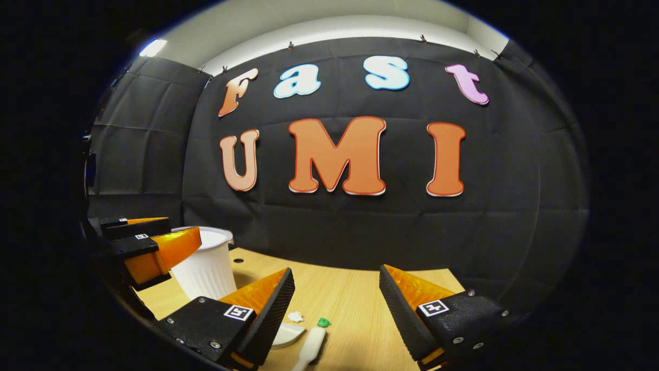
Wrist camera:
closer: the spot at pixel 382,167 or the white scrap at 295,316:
the white scrap at 295,316
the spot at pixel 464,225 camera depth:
41.6 centimetres
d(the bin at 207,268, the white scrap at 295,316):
23.8 centimetres
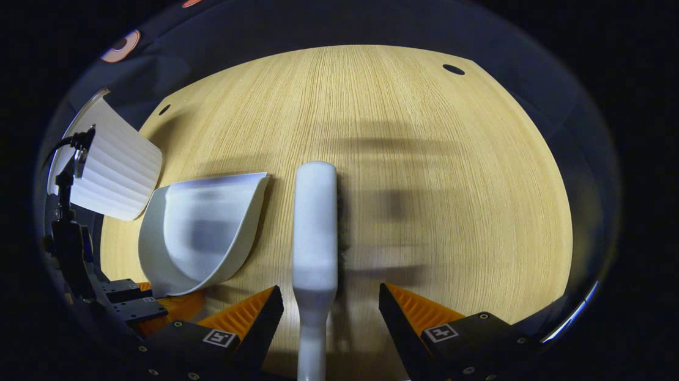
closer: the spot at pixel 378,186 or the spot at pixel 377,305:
the spot at pixel 377,305
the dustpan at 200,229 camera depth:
17.8 centimetres
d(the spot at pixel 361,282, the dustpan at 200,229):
18.5 centimetres
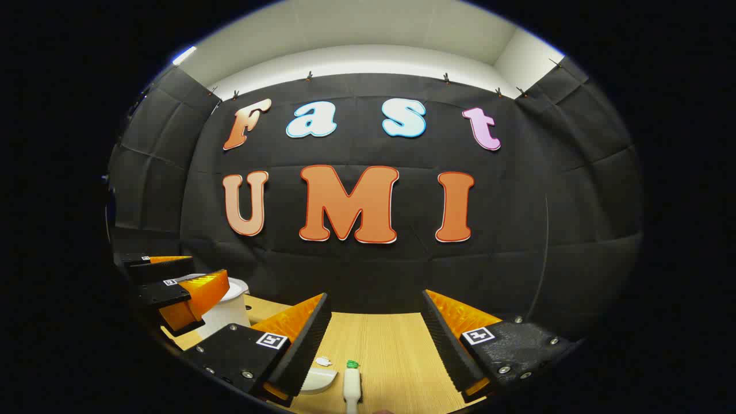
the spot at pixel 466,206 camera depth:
53.9 centimetres
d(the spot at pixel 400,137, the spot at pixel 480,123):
35.5 centimetres
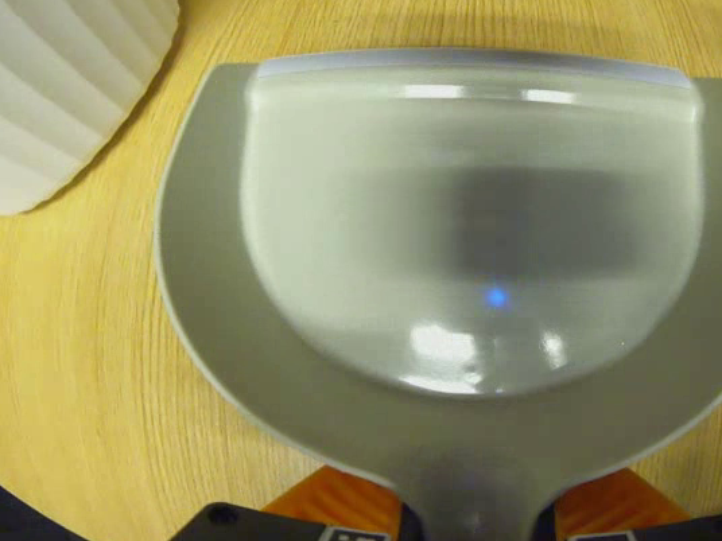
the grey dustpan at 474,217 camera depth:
14.6 centimetres
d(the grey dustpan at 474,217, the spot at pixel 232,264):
9.0 centimetres
